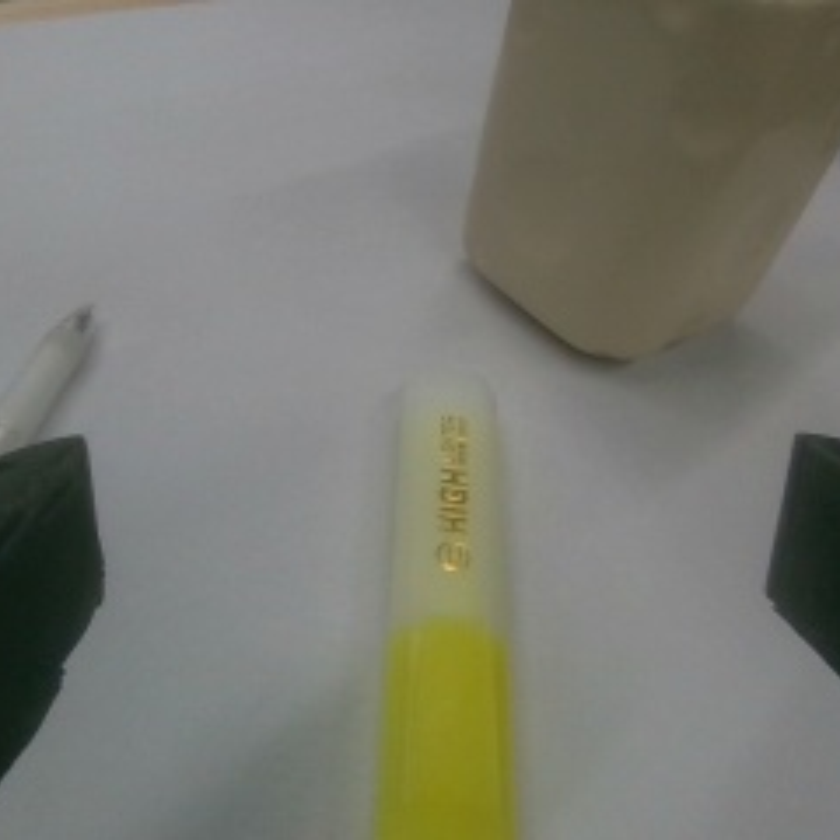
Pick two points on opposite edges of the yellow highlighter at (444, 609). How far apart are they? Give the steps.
Actual span: about 2.4 cm
Opposite edges: (393, 609), (505, 609)
Span in pixels = 505 - 393 = 112 px
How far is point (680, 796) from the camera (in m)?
0.148
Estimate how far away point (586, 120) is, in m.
0.197
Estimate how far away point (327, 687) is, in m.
0.156
